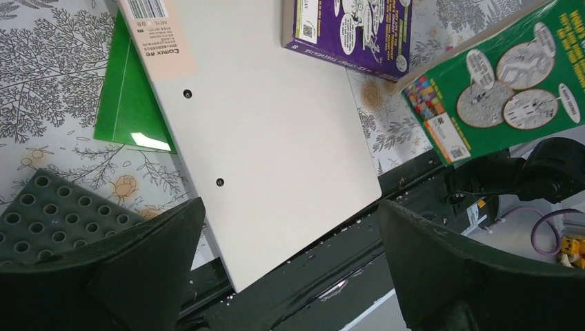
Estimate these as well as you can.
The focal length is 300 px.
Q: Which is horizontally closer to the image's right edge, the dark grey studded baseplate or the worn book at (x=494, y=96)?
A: the worn book
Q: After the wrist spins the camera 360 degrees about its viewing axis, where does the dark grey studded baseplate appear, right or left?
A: left
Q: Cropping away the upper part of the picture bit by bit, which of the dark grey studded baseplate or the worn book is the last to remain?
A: the dark grey studded baseplate
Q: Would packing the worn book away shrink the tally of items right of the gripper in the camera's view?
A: yes
